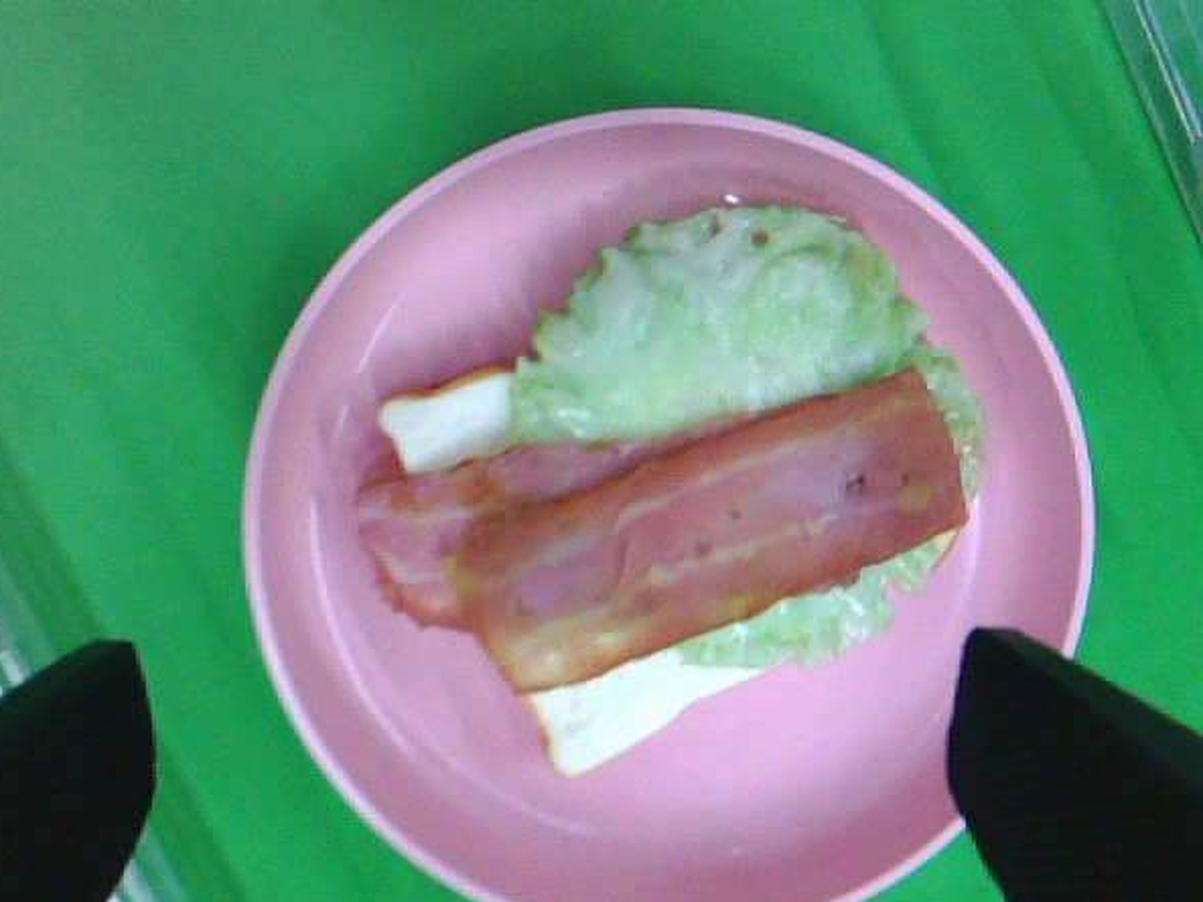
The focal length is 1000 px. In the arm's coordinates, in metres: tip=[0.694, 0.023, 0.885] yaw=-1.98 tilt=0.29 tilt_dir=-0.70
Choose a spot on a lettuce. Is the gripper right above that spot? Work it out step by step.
Lettuce: pixel (723, 313)
Going straight down, the gripper lands at: (497, 530)
Gap right in the picture: about 0.053 m
Gap up in the picture: about 0.053 m
Picture right, in the arm's axes = (cos(yaw), sin(yaw)) = (cos(-1.98), sin(-1.98)) = (-0.398, -0.917)
Picture up, in the arm's axes = (-sin(yaw), cos(yaw)) = (0.917, -0.398)
Move = gap right * picture right + gap up * picture up = 0.053 * (-0.398, -0.917) + 0.053 * (0.917, -0.398) = (0.028, -0.070) m
New position = tip + move = (0.694, 0.023) + (0.028, -0.070) = (0.722, -0.047) m
Length of the move = sqrt(0.028^2 + (-0.070)^2) = 0.075 m
Lined up (within 0.02 m)? 0.075 >= 0.02, so no
